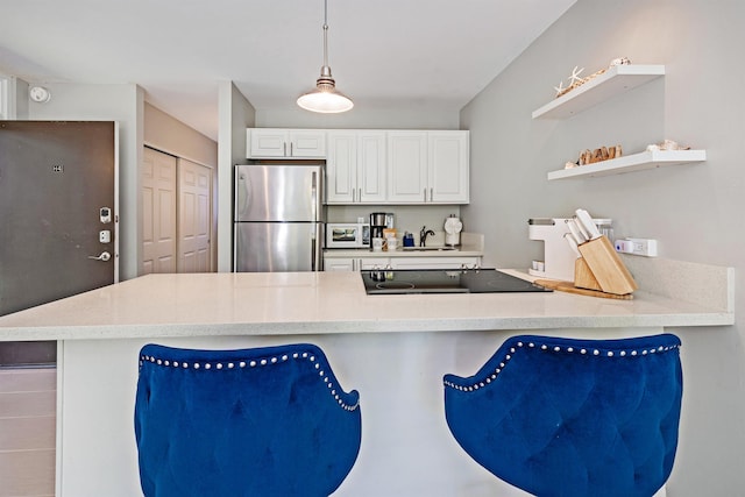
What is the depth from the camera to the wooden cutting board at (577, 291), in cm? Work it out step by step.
Opposite edges: (533, 282), (633, 297)
Real span across the view ≈ 38.9 cm
Span in pixels = √((633 - 533)² + (297 - 282)²) = 101 px
Focal length ≈ 420 px
Distance from the camera = focal length · real span / span in pixels = 420 · 38.9 / 101 = 161.8 cm
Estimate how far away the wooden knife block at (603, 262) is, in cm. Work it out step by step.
Opposite edges: (589, 240), (624, 295)
Real span across the view ≈ 24.0 cm
Span in pixels = √((624 - 589)² + (295 - 240)²) = 65 px
Distance from the camera = focal length · real span / span in pixels = 420 · 24.0 / 65 = 155.1 cm
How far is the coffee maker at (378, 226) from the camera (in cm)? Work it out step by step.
Opposite edges: (378, 212), (378, 237)
Real span across the view ≈ 25.8 cm
Span in pixels = 237 - 212 = 25 px
Distance from the camera = focal length · real span / span in pixels = 420 · 25.8 / 25 = 433.4 cm
